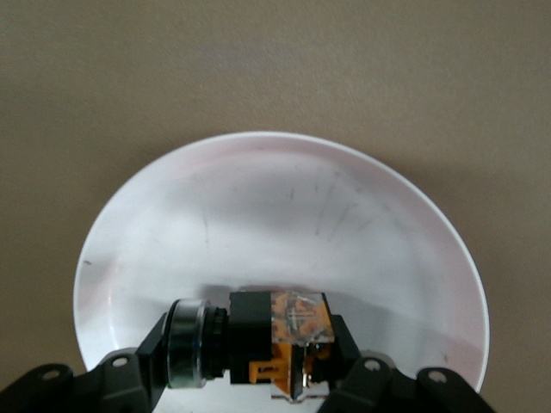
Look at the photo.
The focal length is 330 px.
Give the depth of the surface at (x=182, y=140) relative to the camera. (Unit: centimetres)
About 15.2 centimetres.
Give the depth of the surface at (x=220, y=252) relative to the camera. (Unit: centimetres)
About 16.0 centimetres.
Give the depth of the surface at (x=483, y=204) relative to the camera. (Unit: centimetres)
About 14.2 centimetres.
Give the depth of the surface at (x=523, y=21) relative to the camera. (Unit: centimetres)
About 12.6 centimetres.
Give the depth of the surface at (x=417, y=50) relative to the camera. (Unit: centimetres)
About 13.2 centimetres.
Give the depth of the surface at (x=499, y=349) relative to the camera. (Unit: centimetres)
About 15.6 centimetres.
